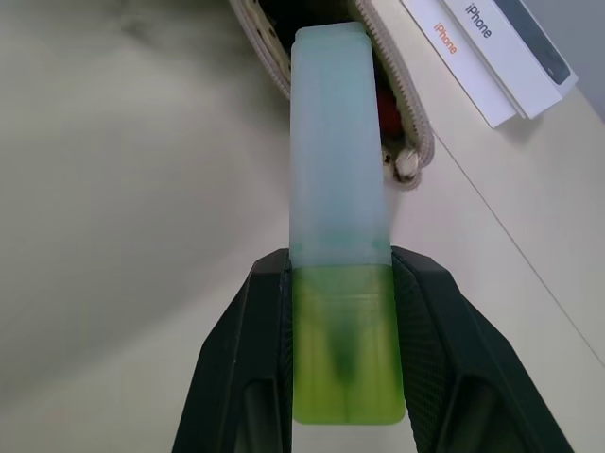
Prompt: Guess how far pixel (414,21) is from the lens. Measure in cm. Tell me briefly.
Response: The depth is 34.2 cm.

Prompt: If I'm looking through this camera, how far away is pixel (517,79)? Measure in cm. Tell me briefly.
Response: Estimated at 30.8 cm.

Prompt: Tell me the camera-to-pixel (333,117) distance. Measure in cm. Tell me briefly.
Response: Depth: 10.0 cm.

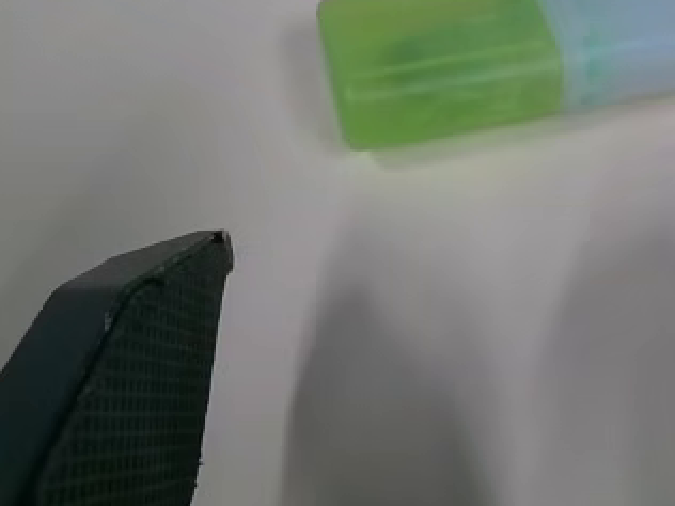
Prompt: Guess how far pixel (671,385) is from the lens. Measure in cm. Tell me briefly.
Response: The depth is 10.9 cm.

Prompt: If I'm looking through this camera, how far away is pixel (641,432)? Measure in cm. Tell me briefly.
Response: Estimated at 10.7 cm.

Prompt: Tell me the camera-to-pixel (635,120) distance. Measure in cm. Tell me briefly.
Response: Depth: 13.0 cm.

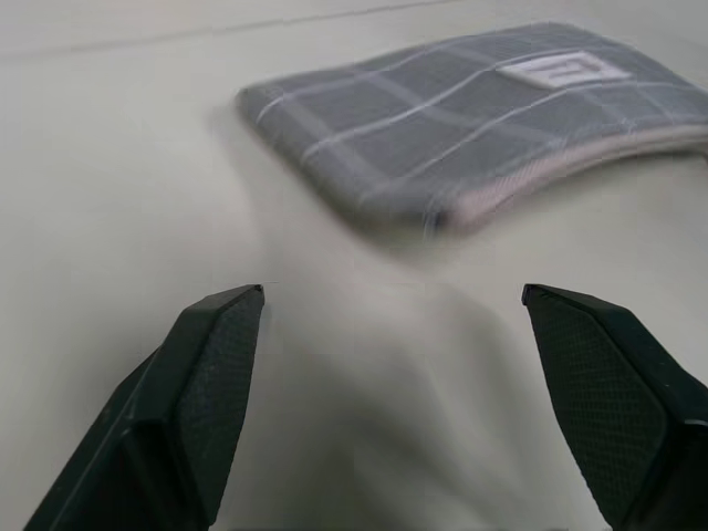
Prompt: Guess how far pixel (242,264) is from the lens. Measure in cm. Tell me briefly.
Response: The depth is 12.6 cm.

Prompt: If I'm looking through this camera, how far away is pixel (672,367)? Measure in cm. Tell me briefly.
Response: Estimated at 6.3 cm.

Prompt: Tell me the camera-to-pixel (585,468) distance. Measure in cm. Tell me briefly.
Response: Depth: 7.6 cm.

